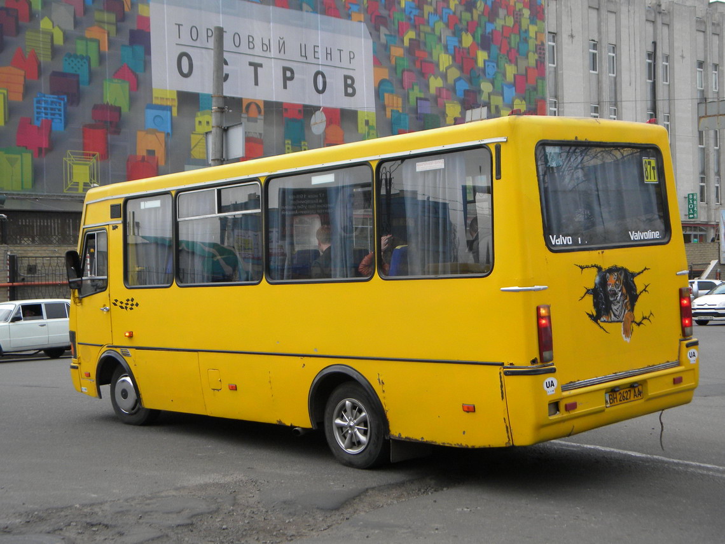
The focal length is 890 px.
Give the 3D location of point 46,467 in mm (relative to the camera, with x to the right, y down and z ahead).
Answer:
(-2892, 1785, 8164)

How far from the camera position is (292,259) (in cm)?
834

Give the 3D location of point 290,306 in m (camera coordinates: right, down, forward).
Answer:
(-0.67, 0.33, 8.34)

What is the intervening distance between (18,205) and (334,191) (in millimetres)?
26389

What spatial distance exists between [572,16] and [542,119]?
46555 mm

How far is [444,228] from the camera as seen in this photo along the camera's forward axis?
705 centimetres

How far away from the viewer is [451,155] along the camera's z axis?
23.0ft

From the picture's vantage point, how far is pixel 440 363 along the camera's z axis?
7008 millimetres

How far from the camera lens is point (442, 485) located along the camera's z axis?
7.18 meters

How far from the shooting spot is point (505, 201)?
6594 millimetres

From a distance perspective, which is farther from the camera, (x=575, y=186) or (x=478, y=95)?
(x=478, y=95)

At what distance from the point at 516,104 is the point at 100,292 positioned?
4005 cm

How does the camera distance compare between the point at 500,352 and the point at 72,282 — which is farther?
the point at 72,282

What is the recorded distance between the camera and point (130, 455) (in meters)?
8.81

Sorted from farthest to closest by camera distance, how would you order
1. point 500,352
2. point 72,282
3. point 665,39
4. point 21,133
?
1. point 665,39
2. point 21,133
3. point 72,282
4. point 500,352

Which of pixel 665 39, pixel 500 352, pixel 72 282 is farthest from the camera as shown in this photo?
pixel 665 39

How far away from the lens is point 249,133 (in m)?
38.0

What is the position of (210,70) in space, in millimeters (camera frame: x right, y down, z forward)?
(-6225, -8213, 36500)

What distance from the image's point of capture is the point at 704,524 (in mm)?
5832

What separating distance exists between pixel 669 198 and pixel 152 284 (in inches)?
220

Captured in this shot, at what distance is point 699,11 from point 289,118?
31675mm

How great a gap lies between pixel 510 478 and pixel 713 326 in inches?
988

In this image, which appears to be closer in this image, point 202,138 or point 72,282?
point 72,282
